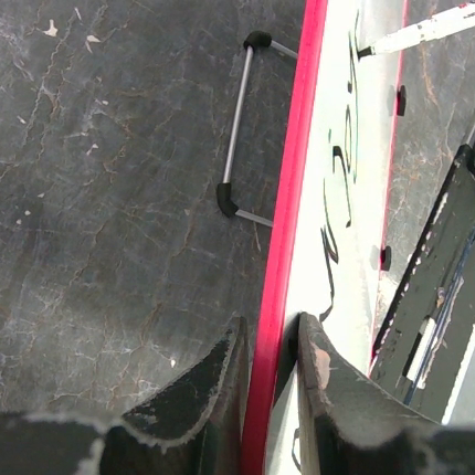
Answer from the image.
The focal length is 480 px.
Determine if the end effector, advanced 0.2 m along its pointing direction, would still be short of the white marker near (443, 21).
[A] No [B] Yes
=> A
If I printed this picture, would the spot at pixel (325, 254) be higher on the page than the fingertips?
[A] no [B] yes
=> B
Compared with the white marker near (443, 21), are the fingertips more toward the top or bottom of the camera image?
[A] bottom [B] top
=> A
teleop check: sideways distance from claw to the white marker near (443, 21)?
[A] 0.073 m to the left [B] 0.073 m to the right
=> B
